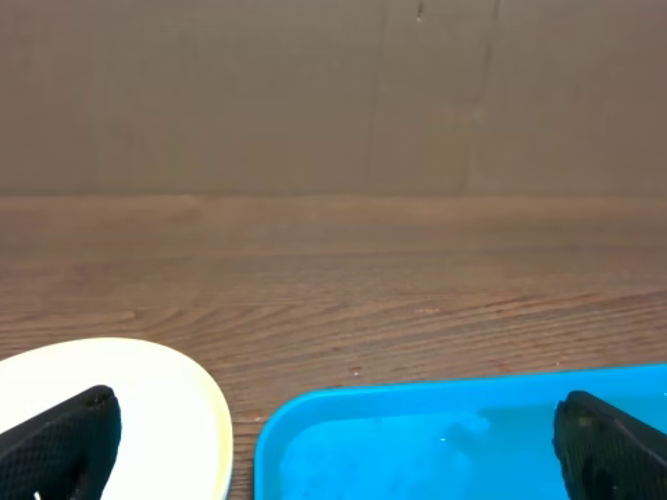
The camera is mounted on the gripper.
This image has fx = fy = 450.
Input: The tray at (449,431) and the point at (156,57): which of them is farther from the lens?
Output: the point at (156,57)
Input: how far the tray at (449,431) from the cardboard wall at (338,97)
Output: 432 millimetres
Input: How far off is the plate at (131,404) from whoever took this picture?
Output: 281 millimetres
Input: How far off is the point at (327,332) from whoever took this picture?
Output: 377 millimetres
Input: does the camera sit more than 1000 millimetres from the point at (198,188)
Answer yes or no.
Output: no
Input: Say whether the point at (425,364) sits closer to the lens than the point at (491,92) does. Answer yes or no.
Output: yes
Input: Tell me if the cardboard wall at (338,97) is beyond 400 millimetres from the camera. Answer yes or no.
Output: yes
